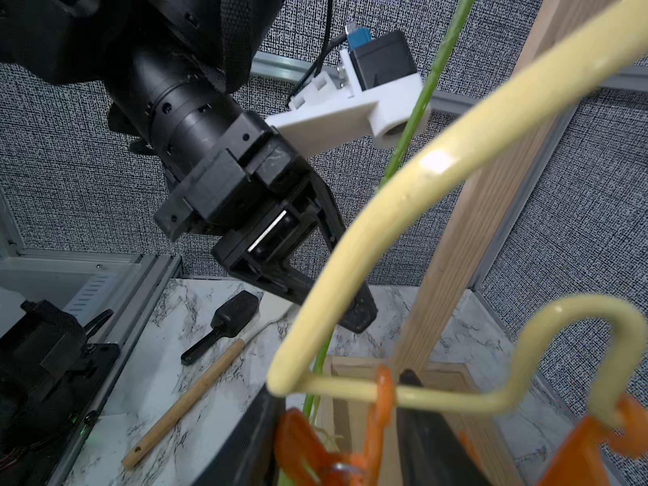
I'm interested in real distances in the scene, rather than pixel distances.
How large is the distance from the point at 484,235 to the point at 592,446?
0.790ft

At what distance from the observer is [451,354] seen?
1.708 ft

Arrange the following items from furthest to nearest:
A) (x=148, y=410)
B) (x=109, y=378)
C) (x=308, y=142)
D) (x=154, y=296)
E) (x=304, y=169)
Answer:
(x=154, y=296), (x=109, y=378), (x=148, y=410), (x=308, y=142), (x=304, y=169)

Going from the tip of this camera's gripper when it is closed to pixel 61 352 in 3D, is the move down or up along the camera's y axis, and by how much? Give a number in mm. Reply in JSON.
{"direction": "down", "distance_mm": 58}

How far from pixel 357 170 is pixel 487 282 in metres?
0.46

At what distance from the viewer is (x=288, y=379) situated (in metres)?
0.06

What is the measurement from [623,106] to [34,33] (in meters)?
0.72

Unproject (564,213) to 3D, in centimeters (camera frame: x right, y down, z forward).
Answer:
(48.6, -5.5, 51.8)

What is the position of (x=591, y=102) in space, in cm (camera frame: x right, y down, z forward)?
(50.3, -24.5, 47.4)

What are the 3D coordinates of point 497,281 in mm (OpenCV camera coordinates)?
(445, 91, 670)

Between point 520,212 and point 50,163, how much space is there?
37.96 inches

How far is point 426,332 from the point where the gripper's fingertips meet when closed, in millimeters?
289

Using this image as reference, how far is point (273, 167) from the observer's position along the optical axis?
0.12 meters

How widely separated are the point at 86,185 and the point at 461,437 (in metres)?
0.76

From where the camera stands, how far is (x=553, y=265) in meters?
0.54

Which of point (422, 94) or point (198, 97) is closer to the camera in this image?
point (422, 94)

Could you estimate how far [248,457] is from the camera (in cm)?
6.4

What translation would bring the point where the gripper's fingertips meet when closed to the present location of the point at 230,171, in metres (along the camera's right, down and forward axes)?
(-0.045, -0.076, 0.020)

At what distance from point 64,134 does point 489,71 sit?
2.536ft

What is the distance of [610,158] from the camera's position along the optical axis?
17.48 inches

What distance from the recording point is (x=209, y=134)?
0.473 ft

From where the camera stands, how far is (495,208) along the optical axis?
0.853ft

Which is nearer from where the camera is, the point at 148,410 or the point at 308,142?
the point at 308,142

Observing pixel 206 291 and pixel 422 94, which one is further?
pixel 206 291

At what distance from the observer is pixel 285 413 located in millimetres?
82

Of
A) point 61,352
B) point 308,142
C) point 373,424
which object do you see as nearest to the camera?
point 373,424

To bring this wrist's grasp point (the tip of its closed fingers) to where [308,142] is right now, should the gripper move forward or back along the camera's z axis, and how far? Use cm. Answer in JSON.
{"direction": "forward", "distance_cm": 5.4}
